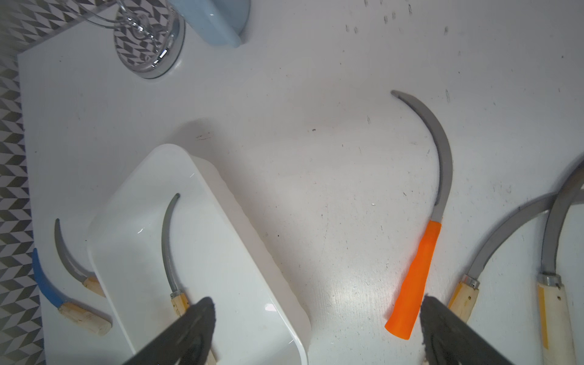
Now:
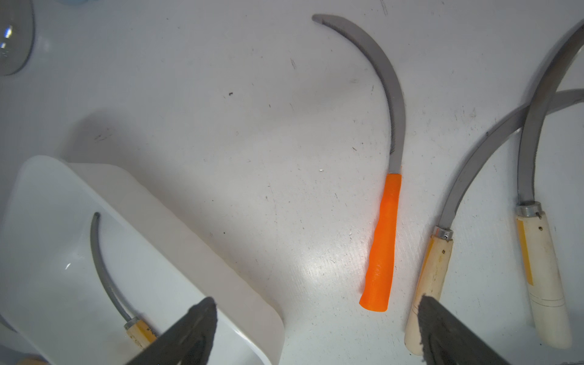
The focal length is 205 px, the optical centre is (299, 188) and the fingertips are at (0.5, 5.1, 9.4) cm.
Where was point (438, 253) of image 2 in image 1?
[464, 298]
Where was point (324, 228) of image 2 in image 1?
[365, 252]
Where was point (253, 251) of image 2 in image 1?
[298, 257]
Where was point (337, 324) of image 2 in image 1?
[358, 342]
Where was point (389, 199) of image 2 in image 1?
[427, 241]
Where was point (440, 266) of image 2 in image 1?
[465, 310]
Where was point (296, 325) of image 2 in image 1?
[320, 334]
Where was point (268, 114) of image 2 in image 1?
[339, 151]
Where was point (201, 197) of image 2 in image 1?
[267, 202]
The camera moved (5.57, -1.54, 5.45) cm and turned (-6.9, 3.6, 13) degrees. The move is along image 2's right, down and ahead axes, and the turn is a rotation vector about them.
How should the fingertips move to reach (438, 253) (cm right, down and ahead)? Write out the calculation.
Match in image 1: (464, 298)
Lens distortion: small, but non-square pixels can throw off triangulation
Depth by eye ≈ 20.0 cm
Right of the camera ≈ 13.6 cm
Down from the camera ≈ 6.0 cm
Offset = (right, down, depth) - fingertips = (13.6, 6.0, 20.0) - (0.5, 5.1, 9.4) = (13.1, 0.9, 10.6) cm
Would closing now pinch that exact spot? no
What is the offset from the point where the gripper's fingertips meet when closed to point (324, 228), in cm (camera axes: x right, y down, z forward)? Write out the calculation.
Match in image 1: (365, 252)
Lens distortion: small
With the camera's turn undone = (365, 252) rotated by (6.9, -3.6, -13) degrees = (359, 211)
Parallax in x = 359 - 324 = 35 px
Pixels from centre = 359 - 299 = 60 px
Depth = (focal length × move right - pixels from centre × move ahead) / parallax = (205 × 5.57 - 60 × 5.45) / 35 = (1141.85 - 327) / 35 = 814.85 / 35 = 23.3 cm
Right of the camera ≈ 2.8 cm
Down from the camera ≈ 4.2 cm
Offset = (right, down, depth) - fingertips = (2.8, 4.2, 23.3) - (0.5, 5.1, 9.4) = (2.3, -0.9, 13.9) cm
Would closing now pinch that exact spot? no
